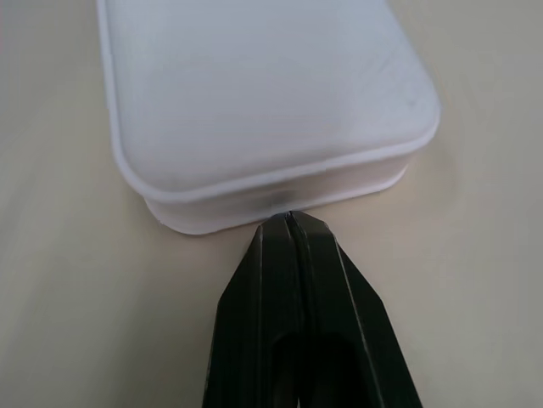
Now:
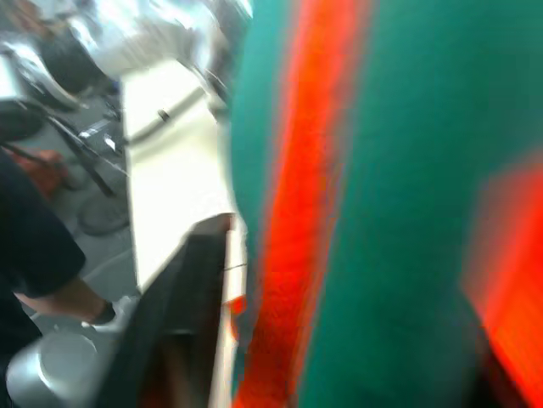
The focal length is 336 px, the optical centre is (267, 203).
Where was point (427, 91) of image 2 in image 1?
out of view
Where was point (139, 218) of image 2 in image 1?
out of view
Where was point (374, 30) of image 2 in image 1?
out of view
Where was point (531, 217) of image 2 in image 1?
out of view
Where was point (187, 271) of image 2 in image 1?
on the gripper
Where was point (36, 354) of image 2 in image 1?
out of view
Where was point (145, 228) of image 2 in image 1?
out of view
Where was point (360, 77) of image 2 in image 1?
out of view
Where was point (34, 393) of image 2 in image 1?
out of view
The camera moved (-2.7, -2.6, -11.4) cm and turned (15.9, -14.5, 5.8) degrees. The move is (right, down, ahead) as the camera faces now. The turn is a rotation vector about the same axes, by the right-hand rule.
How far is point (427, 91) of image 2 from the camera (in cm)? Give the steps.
In image 1: out of view, so can't triangulate
Depth ≈ 5.7 cm
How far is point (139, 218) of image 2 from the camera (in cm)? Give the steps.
In image 1: out of view, so can't triangulate
Depth ≈ 30.7 cm
